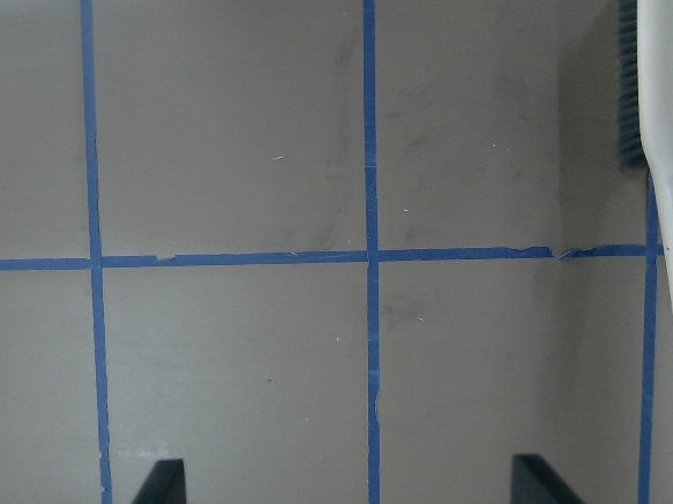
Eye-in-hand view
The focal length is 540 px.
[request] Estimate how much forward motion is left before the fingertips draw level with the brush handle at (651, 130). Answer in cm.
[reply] About 25.5 cm along the axis.
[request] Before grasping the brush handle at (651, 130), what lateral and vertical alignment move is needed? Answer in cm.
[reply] Move 24.3 cm right and 14.2 cm up.
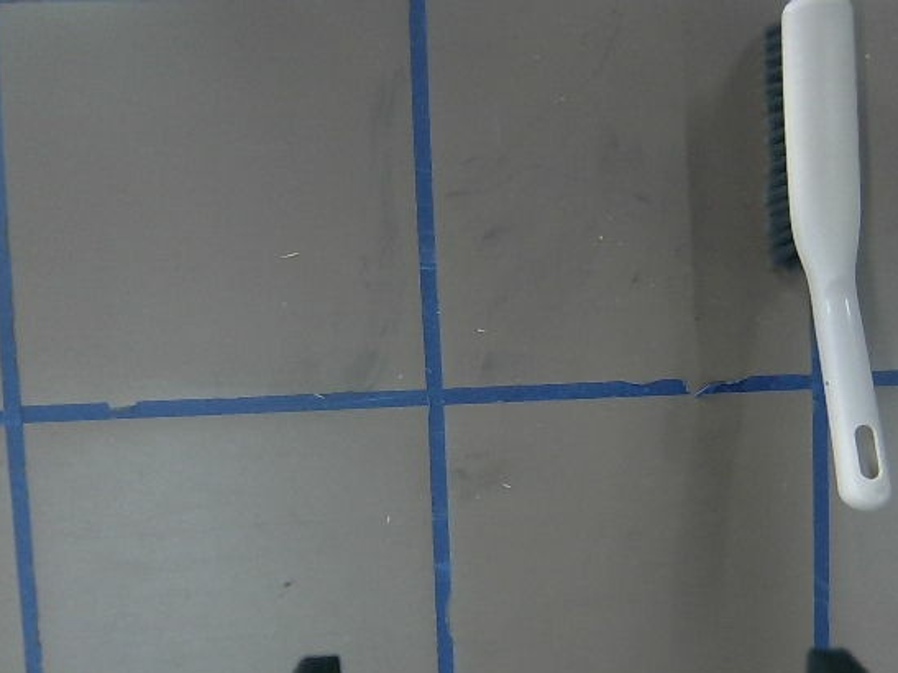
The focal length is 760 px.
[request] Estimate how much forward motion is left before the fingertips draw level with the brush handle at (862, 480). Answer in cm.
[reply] About 22.4 cm along the axis.
